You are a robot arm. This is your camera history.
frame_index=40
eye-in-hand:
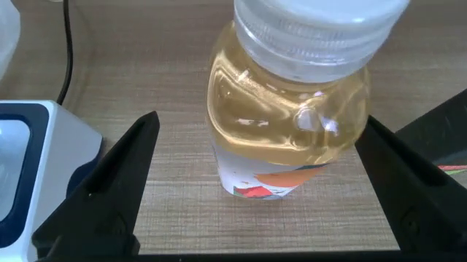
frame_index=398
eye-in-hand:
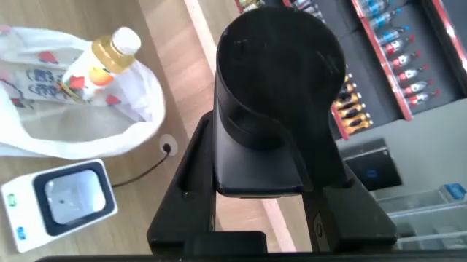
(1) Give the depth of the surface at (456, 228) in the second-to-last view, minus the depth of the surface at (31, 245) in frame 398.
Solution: -25.1cm.
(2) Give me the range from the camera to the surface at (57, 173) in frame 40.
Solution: 17.7cm.
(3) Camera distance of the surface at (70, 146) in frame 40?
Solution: 19.1cm.
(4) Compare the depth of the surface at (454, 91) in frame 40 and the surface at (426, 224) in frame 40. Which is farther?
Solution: The surface at (454, 91) in frame 40.
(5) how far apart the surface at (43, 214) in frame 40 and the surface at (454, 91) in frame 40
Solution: 39.6cm.
